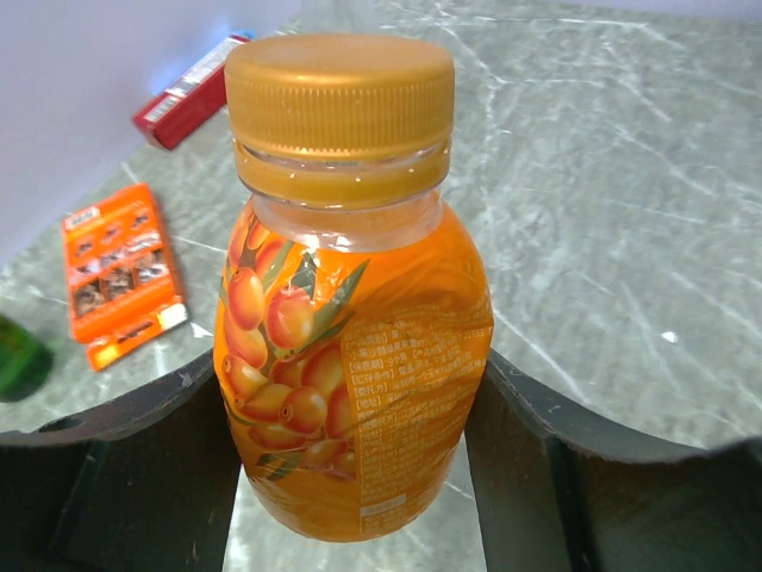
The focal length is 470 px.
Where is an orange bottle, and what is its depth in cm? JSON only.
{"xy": [353, 334], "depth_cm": 8.5}
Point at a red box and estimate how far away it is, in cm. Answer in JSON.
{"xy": [194, 98], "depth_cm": 58.4}
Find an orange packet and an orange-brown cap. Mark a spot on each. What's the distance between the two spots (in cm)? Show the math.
Orange packet: at (123, 277), depth: about 44.4 cm
Orange-brown cap: at (345, 98), depth: about 6.4 cm
Difference in the image plane: about 24.1 cm
Depth difference = 44.4 - 6.4 = 38.0 cm
Distance = sqrt(difference in the image plane^2 + depth difference^2) = sqrt(24.1^2 + 38.0^2) = 45.0 cm
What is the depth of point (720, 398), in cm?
30.9
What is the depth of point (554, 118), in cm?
48.7
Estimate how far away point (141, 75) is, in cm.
59.6
